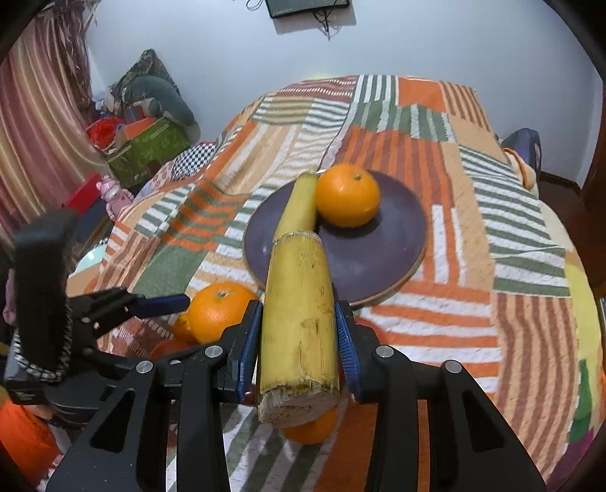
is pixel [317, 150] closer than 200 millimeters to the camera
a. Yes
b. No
b
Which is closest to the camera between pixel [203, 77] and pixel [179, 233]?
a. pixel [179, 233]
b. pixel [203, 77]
a
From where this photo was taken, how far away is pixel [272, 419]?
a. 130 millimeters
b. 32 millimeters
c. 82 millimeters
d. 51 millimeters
c
